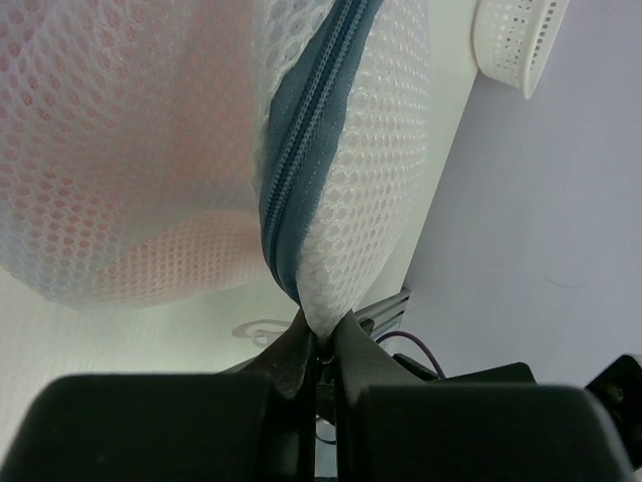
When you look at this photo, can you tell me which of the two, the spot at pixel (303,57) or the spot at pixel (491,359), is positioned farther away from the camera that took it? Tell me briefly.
The more distant is the spot at pixel (491,359).
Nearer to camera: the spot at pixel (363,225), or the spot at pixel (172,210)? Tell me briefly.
The spot at pixel (363,225) sits closer.
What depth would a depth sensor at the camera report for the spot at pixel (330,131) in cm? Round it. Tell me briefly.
About 9 cm from the camera.
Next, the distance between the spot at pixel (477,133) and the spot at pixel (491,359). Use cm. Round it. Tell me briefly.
It comes to 41 cm.
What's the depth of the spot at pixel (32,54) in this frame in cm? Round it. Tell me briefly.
About 11 cm.
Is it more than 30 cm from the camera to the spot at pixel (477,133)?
yes
